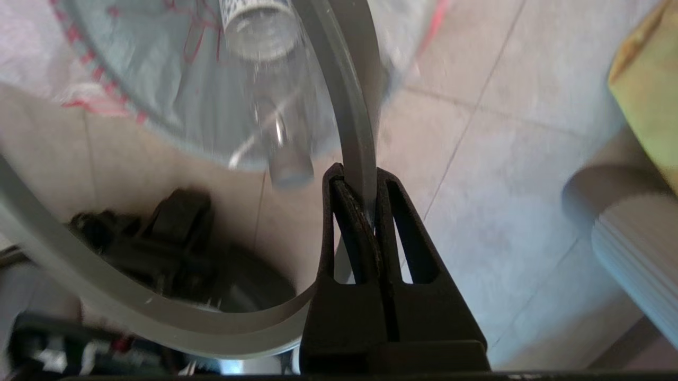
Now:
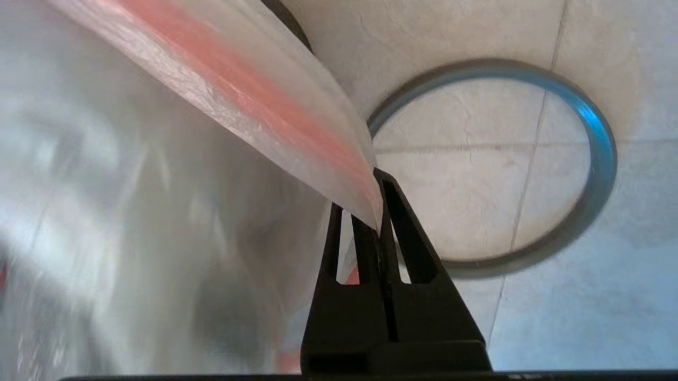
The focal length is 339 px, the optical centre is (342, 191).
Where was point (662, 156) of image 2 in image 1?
[536, 134]
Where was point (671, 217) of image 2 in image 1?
[533, 177]
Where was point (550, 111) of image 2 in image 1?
[489, 86]
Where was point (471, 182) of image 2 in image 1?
[433, 123]
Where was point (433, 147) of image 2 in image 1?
[418, 90]
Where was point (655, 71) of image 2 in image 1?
[544, 79]
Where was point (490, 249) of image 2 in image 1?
[429, 178]
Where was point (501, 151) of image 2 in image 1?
[456, 105]
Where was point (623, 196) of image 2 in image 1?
[512, 156]
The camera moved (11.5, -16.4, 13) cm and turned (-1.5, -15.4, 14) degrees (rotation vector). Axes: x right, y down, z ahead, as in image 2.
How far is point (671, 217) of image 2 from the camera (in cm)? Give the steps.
Match in image 1: (533, 177)
Lens distortion: small
Without the rotation = (533, 177) rotated by (1.5, 15.4, -14) degrees = (665, 95)
Parallax in y = 95 - 217 = -122 px
Pixels from centre = 95 - 191 = -96 px
Depth = (focal length * move down - pixels from centre * move ahead) / parallax = (339 * (-16.4) - (-96) * 13) / (-122) = (-5559.6 - (-1248)) / (-122) = -4311.6 / (-122) = 35.3 cm
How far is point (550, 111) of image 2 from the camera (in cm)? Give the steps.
Match in image 1: (489, 86)
Lens distortion: small
Without the rotation = (489, 86) rotated by (1.5, 15.4, -14) degrees = (577, 7)
Parallax in y = 7 - 111 = -104 px
Pixels from centre = 7 - 191 = -184 px
Depth = (focal length * move down - pixels from centre * move ahead) / parallax = (339 * (-16.4) - (-184) * 13) / (-104) = (-5559.6 - (-2392)) / (-104) = -3167.6 / (-104) = 30.5 cm
